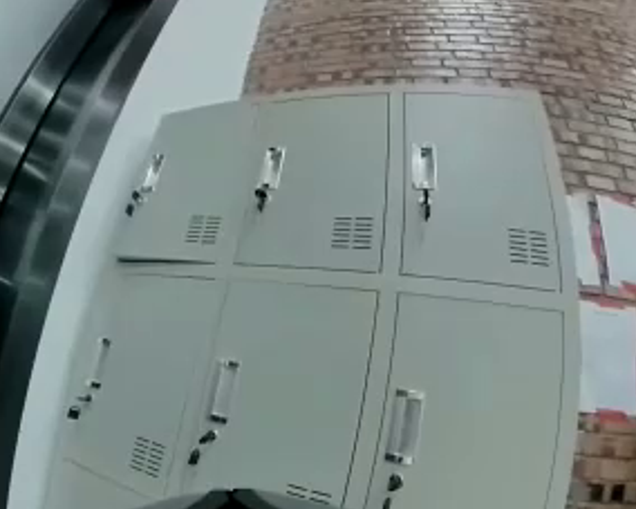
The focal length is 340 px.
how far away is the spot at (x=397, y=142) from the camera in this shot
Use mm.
~668 mm
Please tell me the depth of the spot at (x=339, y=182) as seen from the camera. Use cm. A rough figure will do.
~65 cm
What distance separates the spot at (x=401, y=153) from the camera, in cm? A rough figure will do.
~66 cm
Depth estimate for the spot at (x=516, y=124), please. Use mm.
~647 mm
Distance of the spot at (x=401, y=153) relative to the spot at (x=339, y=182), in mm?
~132 mm
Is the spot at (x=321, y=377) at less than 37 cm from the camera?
no
